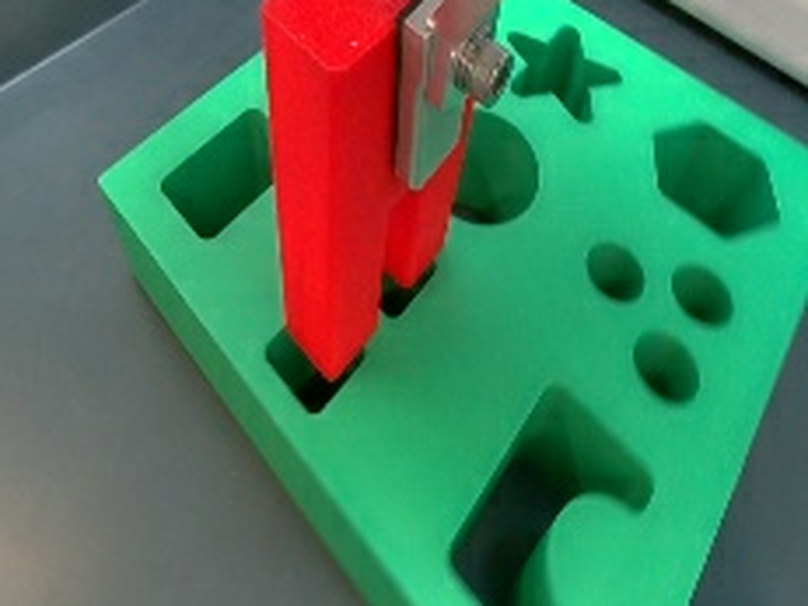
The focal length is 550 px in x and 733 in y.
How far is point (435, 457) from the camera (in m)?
0.171
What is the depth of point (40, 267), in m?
0.264
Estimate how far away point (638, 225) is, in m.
0.217
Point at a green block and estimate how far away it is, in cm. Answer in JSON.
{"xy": [536, 457], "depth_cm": 21.3}
